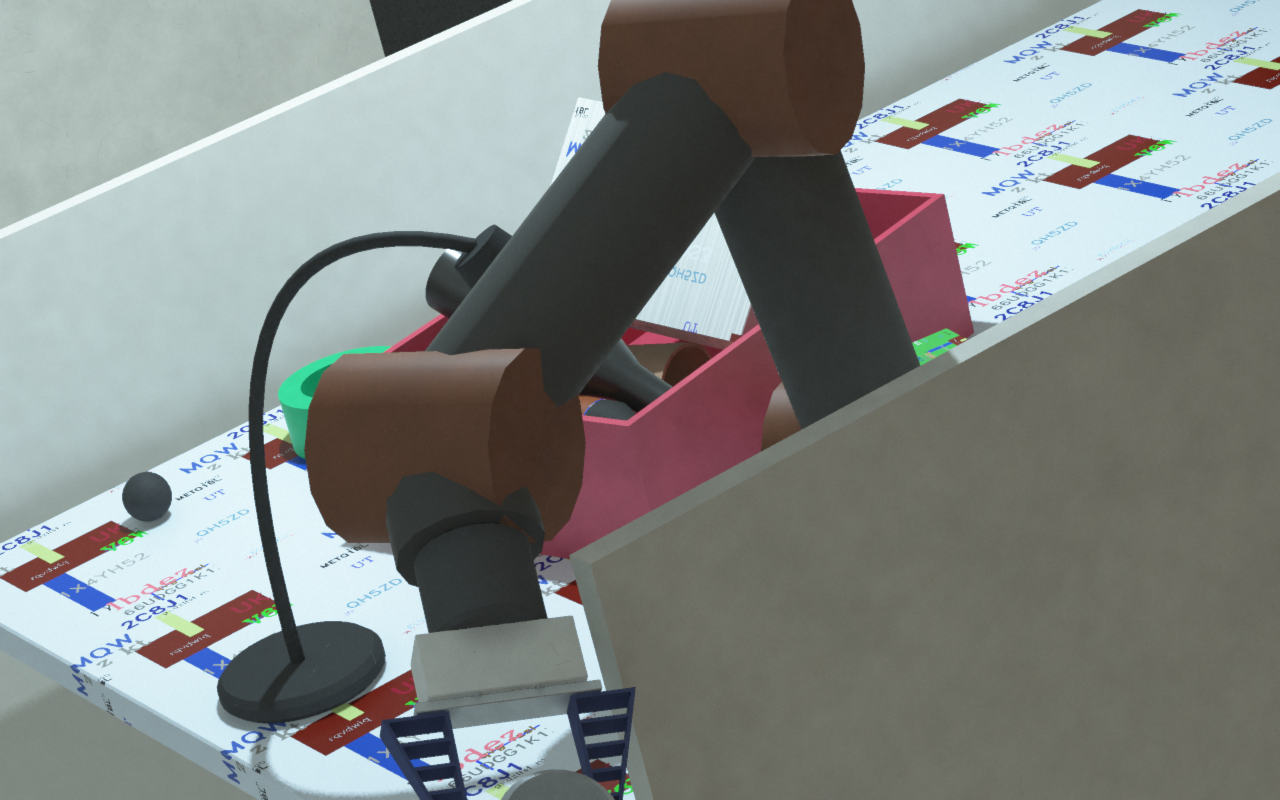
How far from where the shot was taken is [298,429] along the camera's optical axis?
296.9cm

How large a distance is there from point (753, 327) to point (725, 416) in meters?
0.122

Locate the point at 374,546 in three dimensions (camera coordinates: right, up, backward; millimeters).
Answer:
(-202, -112, -2798)

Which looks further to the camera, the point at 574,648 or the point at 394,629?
the point at 394,629

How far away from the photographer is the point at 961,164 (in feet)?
10.622

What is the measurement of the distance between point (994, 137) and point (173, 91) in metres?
1.338

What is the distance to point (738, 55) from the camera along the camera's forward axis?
204.8 centimetres

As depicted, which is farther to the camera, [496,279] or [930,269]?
[930,269]

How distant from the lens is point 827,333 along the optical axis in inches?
85.68

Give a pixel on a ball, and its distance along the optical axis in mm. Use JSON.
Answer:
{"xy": [147, 496], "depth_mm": 2917}

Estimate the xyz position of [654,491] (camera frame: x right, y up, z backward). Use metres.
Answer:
(0.010, -0.065, -2.619)

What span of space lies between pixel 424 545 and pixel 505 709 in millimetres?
105

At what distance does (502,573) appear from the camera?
1.967 meters

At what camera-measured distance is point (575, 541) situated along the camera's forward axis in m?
2.685

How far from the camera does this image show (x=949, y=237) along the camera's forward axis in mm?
2863

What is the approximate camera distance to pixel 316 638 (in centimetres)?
263.5

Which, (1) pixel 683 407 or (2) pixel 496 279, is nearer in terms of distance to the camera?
(2) pixel 496 279

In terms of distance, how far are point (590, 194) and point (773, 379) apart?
0.683 metres
